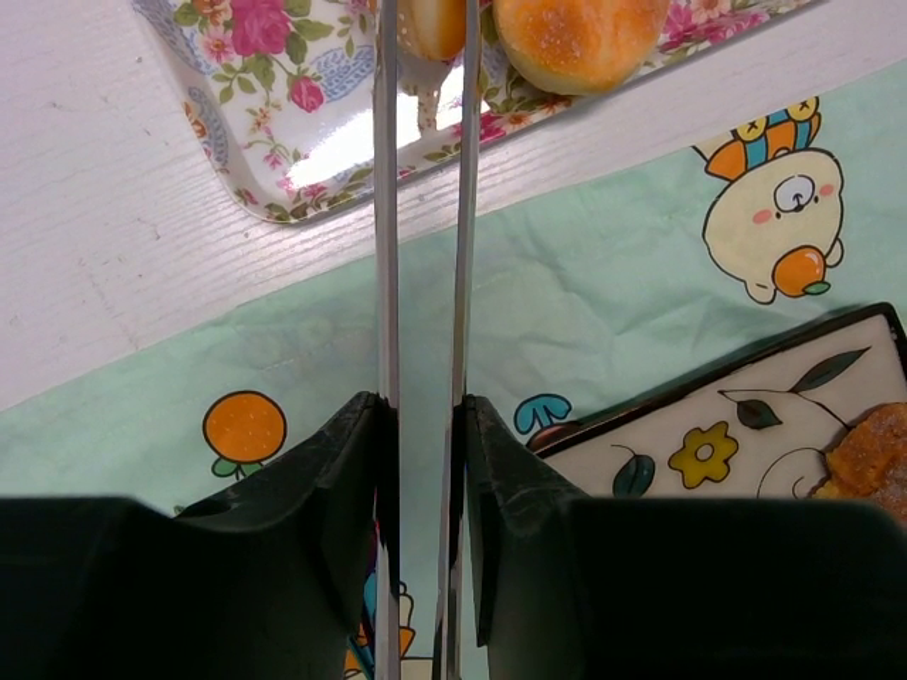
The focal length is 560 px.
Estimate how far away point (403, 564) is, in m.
0.26
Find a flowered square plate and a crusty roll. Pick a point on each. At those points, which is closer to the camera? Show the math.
Flowered square plate: at (751, 428), depth ≈ 25.7 cm
Crusty roll: at (569, 46), depth ≈ 18.9 cm
Comparison: 18.9 < 25.7
Closer: crusty roll
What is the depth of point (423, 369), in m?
0.24
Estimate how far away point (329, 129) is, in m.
0.22
